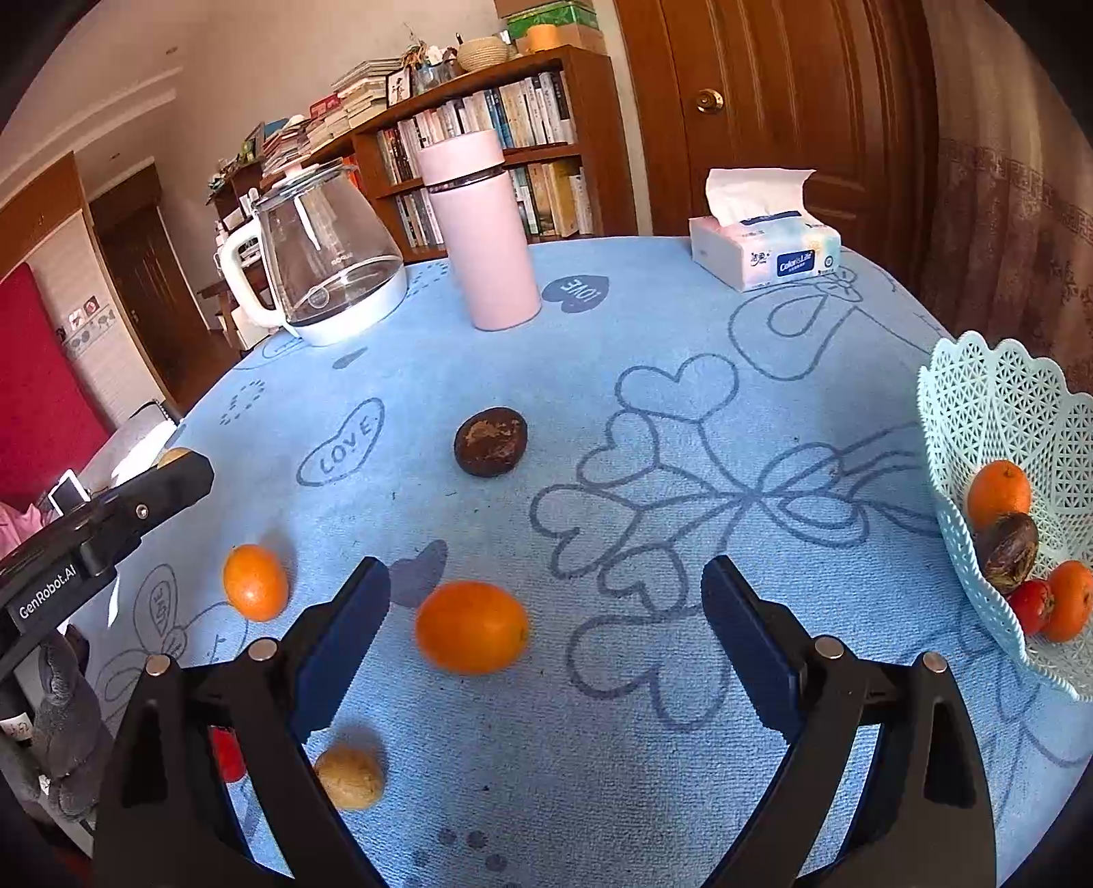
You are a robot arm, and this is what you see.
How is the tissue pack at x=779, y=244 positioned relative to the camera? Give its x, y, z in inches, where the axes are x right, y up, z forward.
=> (7.9, 6.7, 11.1)
